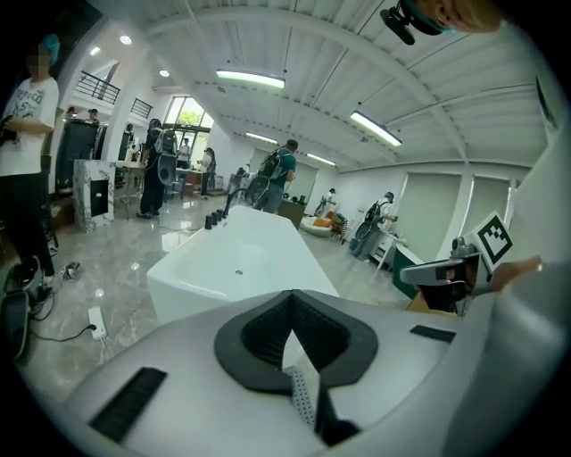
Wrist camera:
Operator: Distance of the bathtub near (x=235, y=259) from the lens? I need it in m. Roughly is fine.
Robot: Approximately 0.60 metres.
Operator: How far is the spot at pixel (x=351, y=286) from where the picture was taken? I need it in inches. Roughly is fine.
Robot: Somewhere near 66 inches.
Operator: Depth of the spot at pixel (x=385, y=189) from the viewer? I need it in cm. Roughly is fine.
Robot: Roughly 339 centimetres from the viewpoint.
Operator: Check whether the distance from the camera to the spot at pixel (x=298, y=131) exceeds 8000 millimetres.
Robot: No.
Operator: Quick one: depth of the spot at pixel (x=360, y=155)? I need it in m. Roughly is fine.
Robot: 3.93 metres.
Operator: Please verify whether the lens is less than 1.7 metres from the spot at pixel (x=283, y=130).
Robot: No.
